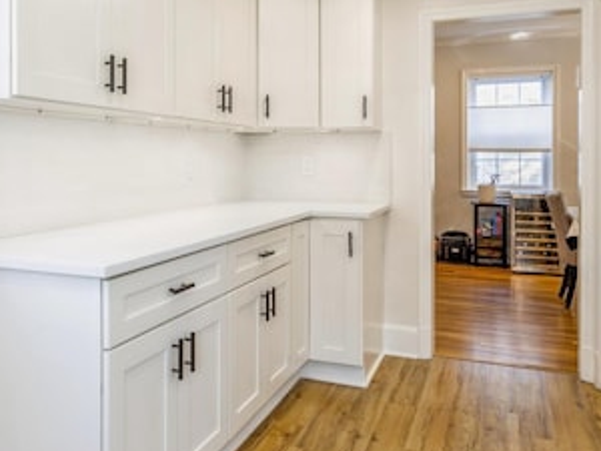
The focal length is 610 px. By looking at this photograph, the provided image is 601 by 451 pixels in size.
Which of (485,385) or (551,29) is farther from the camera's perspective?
(551,29)

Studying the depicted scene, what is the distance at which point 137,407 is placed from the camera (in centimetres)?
167

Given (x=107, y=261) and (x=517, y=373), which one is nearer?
(x=107, y=261)

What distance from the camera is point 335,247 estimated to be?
121 inches

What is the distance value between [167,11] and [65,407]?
60.9 inches

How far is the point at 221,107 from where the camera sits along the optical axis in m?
2.89

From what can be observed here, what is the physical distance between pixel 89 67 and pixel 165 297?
0.78 metres

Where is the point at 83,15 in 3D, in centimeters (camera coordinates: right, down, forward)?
(-70, -67, 182)

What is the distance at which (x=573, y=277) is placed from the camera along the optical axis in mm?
4955

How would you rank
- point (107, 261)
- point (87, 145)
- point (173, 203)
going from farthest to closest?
point (173, 203), point (87, 145), point (107, 261)

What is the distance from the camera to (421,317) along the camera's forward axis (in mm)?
3650

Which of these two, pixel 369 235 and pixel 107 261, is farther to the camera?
pixel 369 235

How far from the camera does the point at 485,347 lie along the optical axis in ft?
12.7

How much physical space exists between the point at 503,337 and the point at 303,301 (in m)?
1.68

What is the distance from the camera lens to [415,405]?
2997 millimetres

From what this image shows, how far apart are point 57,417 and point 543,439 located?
201 centimetres

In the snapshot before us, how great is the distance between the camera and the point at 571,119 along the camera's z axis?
6.70m

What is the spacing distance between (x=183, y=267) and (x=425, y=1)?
7.87 ft

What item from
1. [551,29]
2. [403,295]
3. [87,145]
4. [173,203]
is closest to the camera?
[87,145]

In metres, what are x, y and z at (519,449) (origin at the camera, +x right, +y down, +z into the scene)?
(0.84, 0.87, 2.61)

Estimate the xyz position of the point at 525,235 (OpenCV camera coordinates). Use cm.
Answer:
(224, 7, 655)

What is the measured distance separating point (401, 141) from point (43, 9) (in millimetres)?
2343

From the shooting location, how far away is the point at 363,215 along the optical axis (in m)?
3.03
